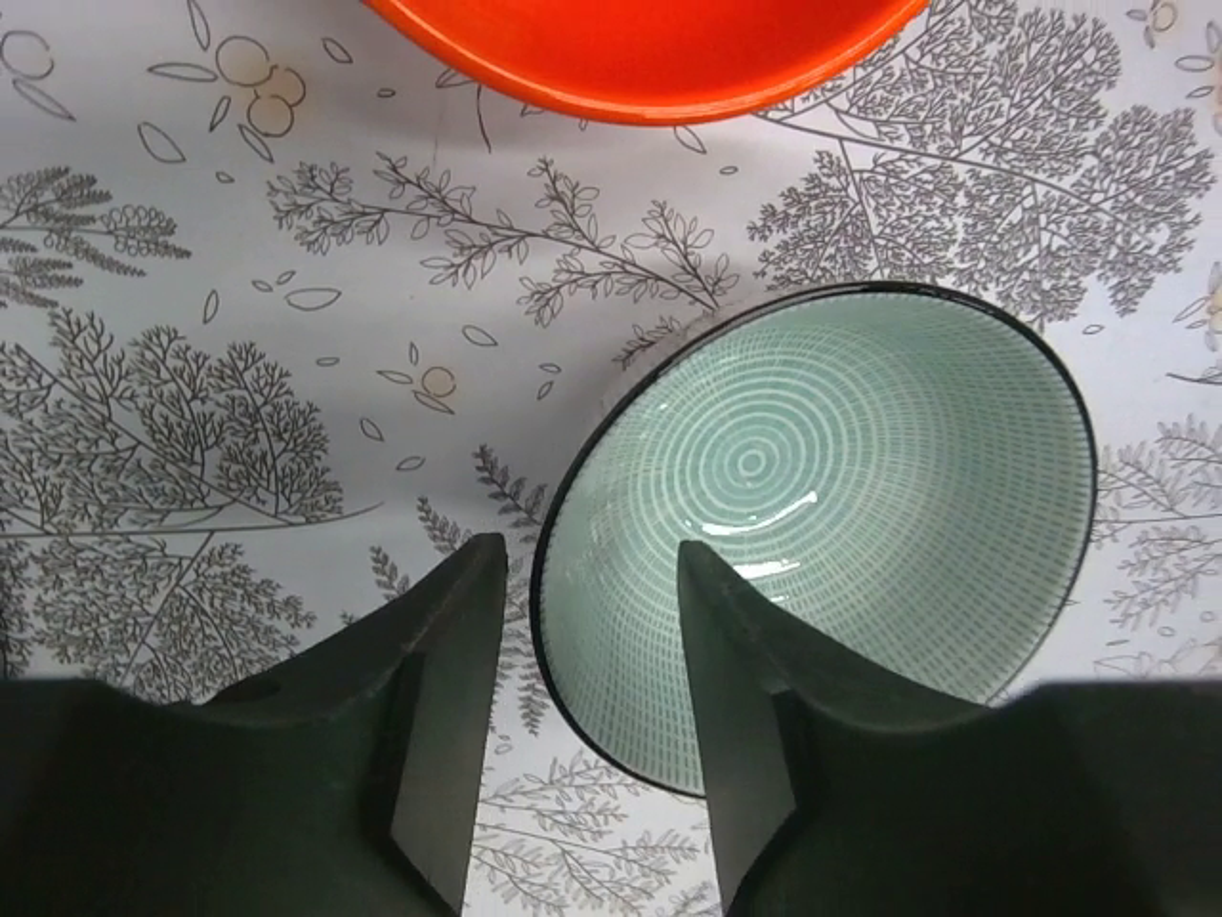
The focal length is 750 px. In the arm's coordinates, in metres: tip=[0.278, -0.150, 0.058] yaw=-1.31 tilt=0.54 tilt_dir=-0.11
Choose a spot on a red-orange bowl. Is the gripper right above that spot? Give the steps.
Red-orange bowl: at (631, 62)
Spot straight below the gripper: (555, 477)
Gap right in the image ~ 0.002 m
Gap up in the image ~ 0.086 m
Image right, in the arm's axes = (cos(yaw), sin(yaw)) = (cos(-1.31), sin(-1.31)) = (0.258, -0.966)
Image up, in the arm's axes = (-sin(yaw), cos(yaw)) = (0.966, 0.258)
Move = gap right * image right + gap up * image up = 0.002 * (0.258, -0.966) + 0.086 * (0.966, 0.258) = (0.084, 0.020) m
New position = tip + move = (0.278, -0.150) + (0.084, 0.020) = (0.362, -0.130) m
Distance to move = sqrt(0.084**2 + 0.020**2) = 0.086 m
Lined up (within 0.02 m)? 0.086 >= 0.02, so no
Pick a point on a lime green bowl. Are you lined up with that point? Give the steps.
Lime green bowl: at (875, 447)
Spot straight below the gripper: (555, 477)
Gap right in the image ~ 0.072 m
Gap up in the image ~ 0.011 m
Image right, in the arm's axes = (cos(yaw), sin(yaw)) = (cos(-1.31), sin(-1.31)) = (0.258, -0.966)
Image up, in the arm's axes = (-sin(yaw), cos(yaw)) = (0.966, 0.258)
Move = gap right * image right + gap up * image up = 0.072 * (0.258, -0.966) + 0.011 * (0.966, 0.258) = (0.029, -0.067) m
New position = tip + move = (0.278, -0.150) + (0.029, -0.067) = (0.307, -0.217) m
Distance to move = sqrt(0.029**2 + (-0.067)**2) = 0.073 m
Lined up (within 0.02 m)? 0.073 >= 0.02, so no
